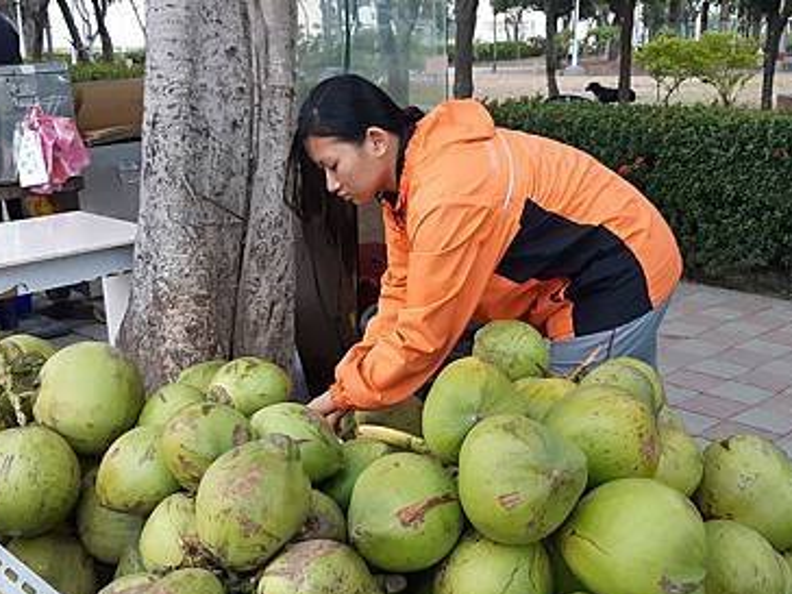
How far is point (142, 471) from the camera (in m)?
1.411
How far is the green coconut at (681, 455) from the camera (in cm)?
138.9
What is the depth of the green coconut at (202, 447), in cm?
135.3
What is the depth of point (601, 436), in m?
1.268
